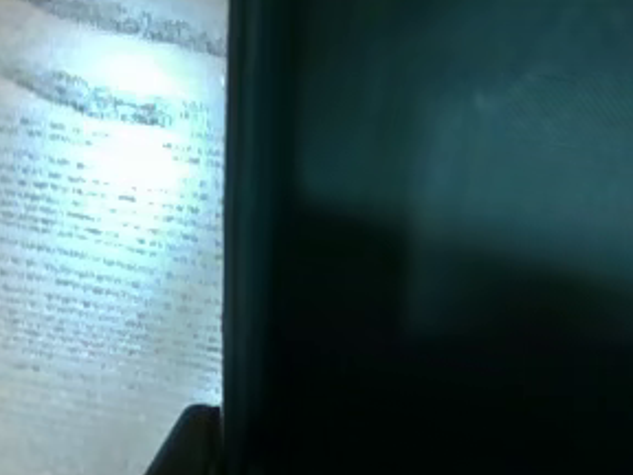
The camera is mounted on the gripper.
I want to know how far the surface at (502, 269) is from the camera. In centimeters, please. 16.4
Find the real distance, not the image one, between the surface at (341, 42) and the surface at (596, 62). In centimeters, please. 4.9
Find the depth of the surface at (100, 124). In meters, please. 0.145
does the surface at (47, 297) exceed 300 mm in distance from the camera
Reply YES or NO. NO.
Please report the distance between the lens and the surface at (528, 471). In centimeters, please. 18.9
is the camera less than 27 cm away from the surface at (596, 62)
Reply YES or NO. YES.
